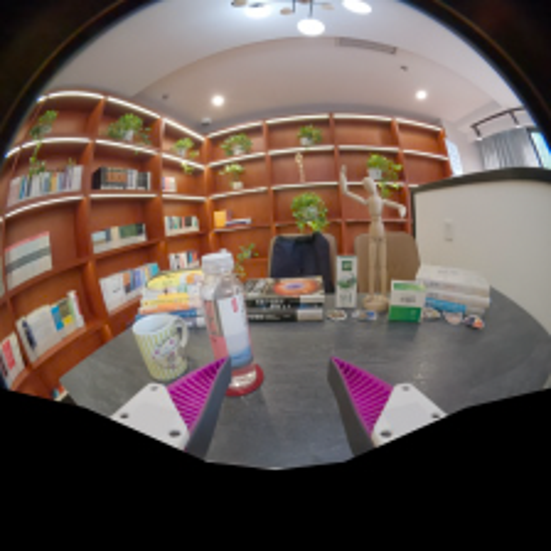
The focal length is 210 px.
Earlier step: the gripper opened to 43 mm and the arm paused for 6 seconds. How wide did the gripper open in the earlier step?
The gripper opened to 43 mm.
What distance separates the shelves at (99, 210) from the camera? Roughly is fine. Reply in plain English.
From the viewpoint of this photo, the shelves at (99, 210) are 119 cm away.
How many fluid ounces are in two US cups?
Two US cups contain 16 US fluid ounces.
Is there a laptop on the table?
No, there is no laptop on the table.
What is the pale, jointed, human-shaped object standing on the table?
It is a mannequin figure that looks like a wooden artist's model.
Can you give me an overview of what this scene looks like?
A gripper with two purple-ribbed fingers is reaching over a dark grey table holding a bottle, a mug, books and a few small boxes. Behind the table are chairs and tall wooden shelves filled with books and green plants. The ceiling is white, with several lights on.
